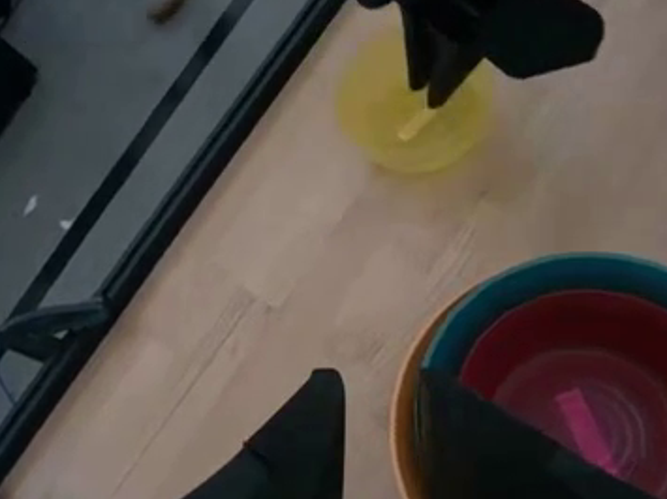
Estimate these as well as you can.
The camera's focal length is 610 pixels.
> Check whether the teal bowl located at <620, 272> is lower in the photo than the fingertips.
no
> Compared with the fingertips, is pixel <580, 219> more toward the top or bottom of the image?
top
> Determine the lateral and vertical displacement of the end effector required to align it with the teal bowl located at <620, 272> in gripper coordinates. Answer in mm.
right 126 and down 32
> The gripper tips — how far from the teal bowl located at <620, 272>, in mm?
219
